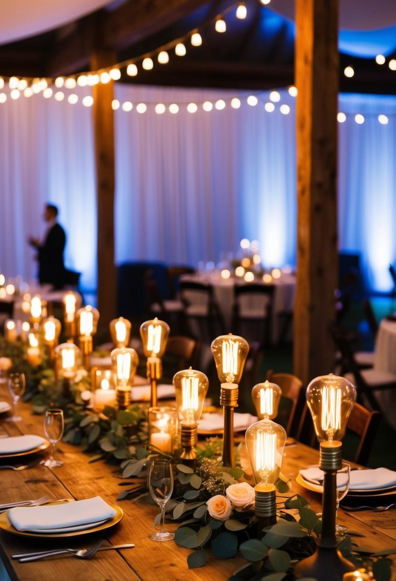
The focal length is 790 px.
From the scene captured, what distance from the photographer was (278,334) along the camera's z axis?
340 inches

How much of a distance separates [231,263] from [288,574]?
7.55 metres

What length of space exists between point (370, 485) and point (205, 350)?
17.3 feet

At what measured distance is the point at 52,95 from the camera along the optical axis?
1163 cm

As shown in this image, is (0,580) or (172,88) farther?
(172,88)

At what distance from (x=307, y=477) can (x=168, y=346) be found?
194 cm

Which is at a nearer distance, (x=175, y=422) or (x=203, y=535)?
(x=203, y=535)

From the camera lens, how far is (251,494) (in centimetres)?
173

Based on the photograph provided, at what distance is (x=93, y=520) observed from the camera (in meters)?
1.79

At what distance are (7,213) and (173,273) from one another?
3.68 m

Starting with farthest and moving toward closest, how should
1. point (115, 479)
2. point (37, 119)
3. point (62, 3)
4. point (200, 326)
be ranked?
point (37, 119) → point (200, 326) → point (62, 3) → point (115, 479)

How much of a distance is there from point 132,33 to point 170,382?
11.3 ft

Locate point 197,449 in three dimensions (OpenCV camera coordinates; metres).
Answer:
(0.00, 0.43, 2.19)

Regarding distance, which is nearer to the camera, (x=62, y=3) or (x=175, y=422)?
(x=175, y=422)

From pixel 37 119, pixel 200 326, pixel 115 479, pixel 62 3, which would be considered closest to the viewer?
pixel 115 479

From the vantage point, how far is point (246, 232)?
12864 millimetres

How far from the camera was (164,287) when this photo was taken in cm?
1130

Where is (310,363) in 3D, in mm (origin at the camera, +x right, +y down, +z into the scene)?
(676, 438, 4789)

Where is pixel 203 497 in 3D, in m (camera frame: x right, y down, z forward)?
(0.01, 0.49, 1.89)

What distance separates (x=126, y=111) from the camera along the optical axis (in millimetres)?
12035

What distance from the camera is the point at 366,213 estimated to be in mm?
13799

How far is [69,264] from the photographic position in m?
11.9

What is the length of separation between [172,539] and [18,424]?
4.03ft
